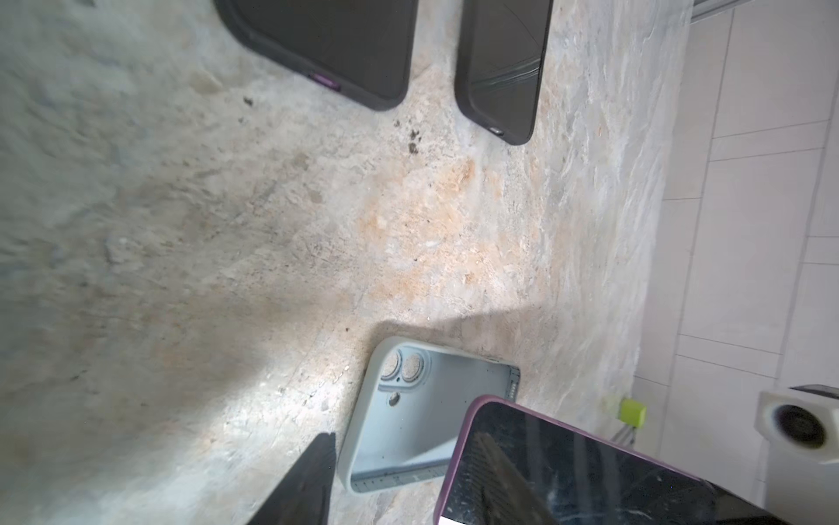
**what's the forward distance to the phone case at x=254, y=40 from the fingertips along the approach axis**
The phone case at x=254, y=40 lies ahead of the gripper tips, along the gripper axis, by 5.7 cm.

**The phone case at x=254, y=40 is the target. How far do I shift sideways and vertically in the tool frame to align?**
To line the gripper up with the phone case at x=254, y=40 in its own frame, it should move 4.7 cm left and 11.0 cm up.

